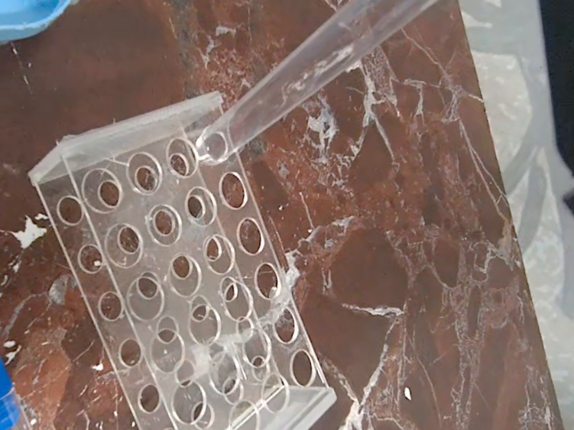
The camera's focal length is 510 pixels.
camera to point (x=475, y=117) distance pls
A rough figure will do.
47 cm

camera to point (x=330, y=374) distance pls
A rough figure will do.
28 cm

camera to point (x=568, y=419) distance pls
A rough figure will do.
55 cm

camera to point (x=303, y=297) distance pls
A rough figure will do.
28 cm

